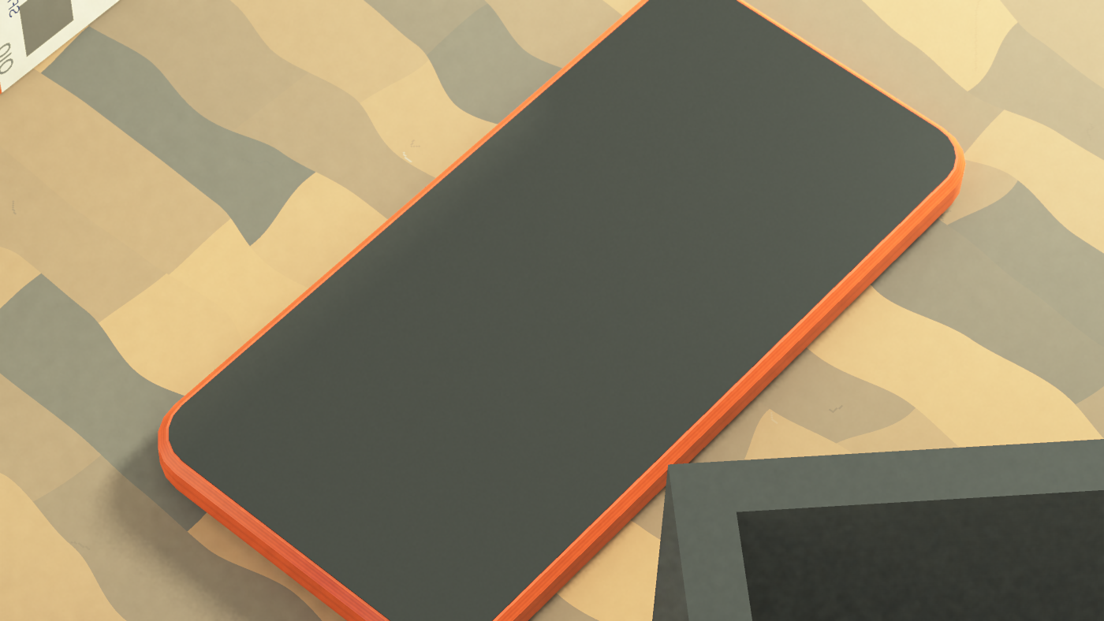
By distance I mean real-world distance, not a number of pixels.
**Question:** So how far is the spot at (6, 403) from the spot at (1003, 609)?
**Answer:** 18.6 centimetres

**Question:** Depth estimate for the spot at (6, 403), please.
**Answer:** 58.0 centimetres

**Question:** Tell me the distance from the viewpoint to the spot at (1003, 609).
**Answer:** 51.1 centimetres

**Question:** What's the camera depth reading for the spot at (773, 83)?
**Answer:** 62.0 centimetres

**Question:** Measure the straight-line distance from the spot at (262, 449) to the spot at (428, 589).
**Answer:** 4.1 centimetres

